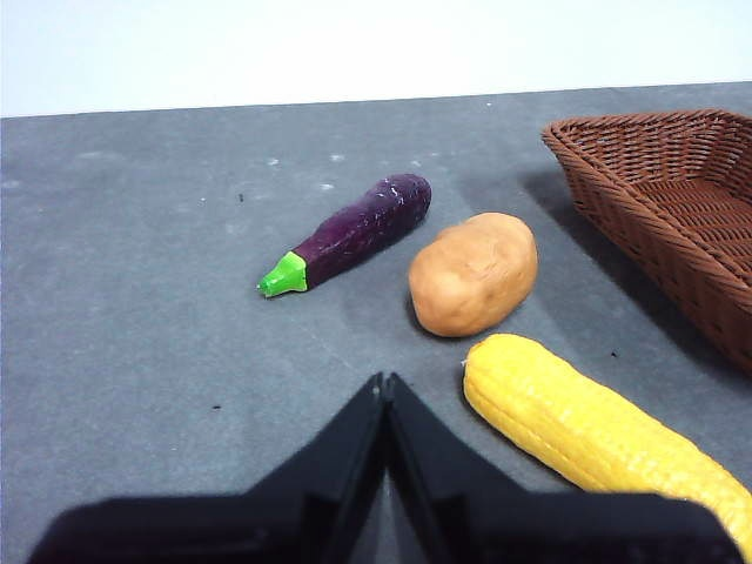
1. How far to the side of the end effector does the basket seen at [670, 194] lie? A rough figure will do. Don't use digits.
Right two hundred forty-four millimetres.
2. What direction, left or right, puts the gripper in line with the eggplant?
Left.
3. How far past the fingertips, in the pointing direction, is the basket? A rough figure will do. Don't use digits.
Three hundred forty-two millimetres.
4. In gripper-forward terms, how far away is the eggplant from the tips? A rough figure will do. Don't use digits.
Two hundred forty-one millimetres.
